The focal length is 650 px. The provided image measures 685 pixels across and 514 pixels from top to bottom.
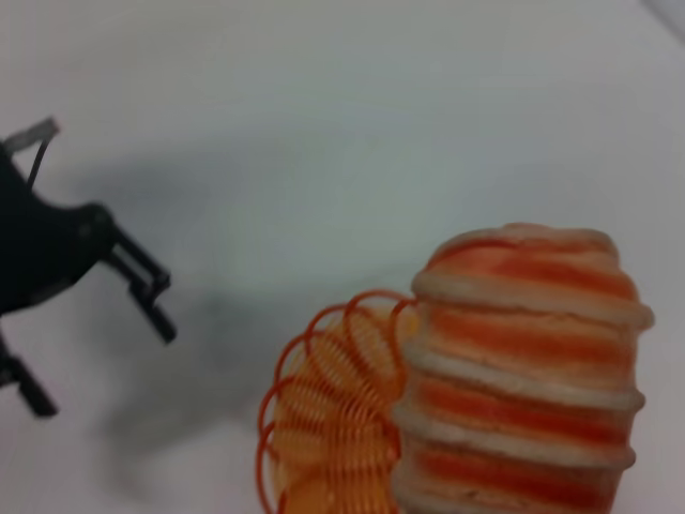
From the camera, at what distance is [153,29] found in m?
0.564

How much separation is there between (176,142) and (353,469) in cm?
28.2

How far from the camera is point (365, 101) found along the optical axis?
1.604 feet

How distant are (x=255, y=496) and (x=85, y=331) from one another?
0.151 m

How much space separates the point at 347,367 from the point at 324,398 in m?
0.020

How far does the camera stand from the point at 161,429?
1.160ft

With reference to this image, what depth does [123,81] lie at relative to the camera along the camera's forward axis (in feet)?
1.727

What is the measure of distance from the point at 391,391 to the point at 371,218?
5.11 inches

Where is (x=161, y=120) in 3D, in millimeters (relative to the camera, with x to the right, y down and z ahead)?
(-144, -105, 497)

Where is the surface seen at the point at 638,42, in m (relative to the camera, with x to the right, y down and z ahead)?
(0.219, -0.164, 0.497)

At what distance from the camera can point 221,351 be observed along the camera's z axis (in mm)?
377

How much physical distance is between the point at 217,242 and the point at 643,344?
0.262 m

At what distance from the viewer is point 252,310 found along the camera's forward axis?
0.392 metres

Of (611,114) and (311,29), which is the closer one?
(611,114)

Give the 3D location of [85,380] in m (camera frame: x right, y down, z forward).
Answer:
(-0.152, 0.070, 0.375)

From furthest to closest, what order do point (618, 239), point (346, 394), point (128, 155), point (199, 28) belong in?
point (199, 28) > point (128, 155) > point (618, 239) > point (346, 394)

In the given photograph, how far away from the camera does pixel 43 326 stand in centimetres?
39.9

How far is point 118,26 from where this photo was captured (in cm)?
57.1

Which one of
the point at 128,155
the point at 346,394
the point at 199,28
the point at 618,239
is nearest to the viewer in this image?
the point at 346,394

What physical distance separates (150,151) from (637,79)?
35.8 centimetres

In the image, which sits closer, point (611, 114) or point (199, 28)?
point (611, 114)

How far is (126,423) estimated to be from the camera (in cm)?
35.8

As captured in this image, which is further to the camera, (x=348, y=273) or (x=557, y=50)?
(x=557, y=50)
